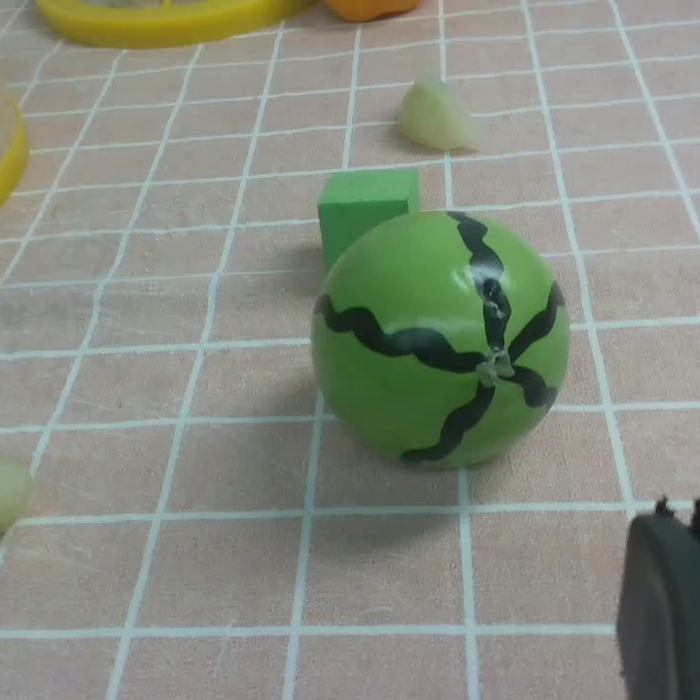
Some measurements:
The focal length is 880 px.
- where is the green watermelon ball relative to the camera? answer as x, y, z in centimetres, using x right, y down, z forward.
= (2.8, -1.3, 23.3)
